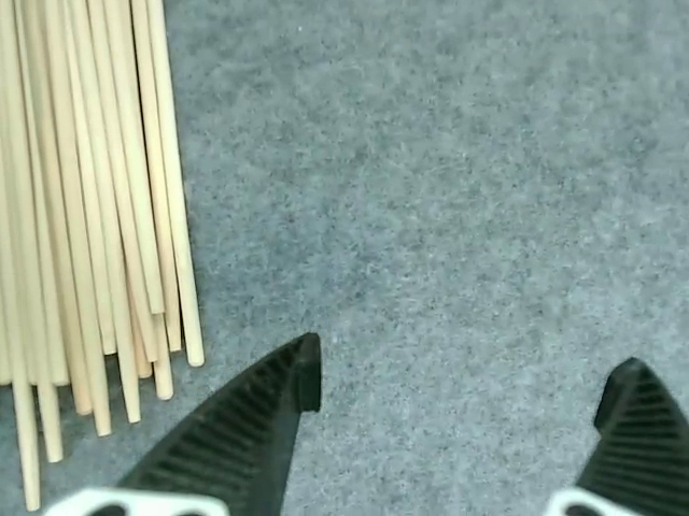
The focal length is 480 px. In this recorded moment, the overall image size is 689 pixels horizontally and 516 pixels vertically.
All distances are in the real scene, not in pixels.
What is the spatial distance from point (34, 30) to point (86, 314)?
0.347ft

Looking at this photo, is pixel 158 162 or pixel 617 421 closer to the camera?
pixel 617 421

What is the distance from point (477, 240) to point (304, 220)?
0.227ft

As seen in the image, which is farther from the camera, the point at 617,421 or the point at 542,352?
the point at 542,352

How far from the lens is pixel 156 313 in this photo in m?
0.175

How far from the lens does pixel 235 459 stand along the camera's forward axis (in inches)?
3.41

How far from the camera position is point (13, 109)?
173 mm

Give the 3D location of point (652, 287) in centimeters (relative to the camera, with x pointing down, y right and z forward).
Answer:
(1.2, 12.1, 20.0)

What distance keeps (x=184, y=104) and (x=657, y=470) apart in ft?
0.597

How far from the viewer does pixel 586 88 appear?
0.660 feet

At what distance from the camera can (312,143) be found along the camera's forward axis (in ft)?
0.621

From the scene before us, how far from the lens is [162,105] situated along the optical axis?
0.181 meters

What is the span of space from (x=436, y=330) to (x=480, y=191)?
58mm

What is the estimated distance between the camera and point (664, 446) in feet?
0.286

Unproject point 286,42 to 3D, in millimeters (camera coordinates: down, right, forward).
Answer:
(-84, -28, 190)

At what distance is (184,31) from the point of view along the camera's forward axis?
0.187 m

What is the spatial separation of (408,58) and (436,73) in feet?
0.042

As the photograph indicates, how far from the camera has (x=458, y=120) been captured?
0.195 m

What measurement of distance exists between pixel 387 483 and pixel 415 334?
0.057m

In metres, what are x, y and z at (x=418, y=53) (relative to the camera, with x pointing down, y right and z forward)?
(-0.082, 0.024, 0.195)
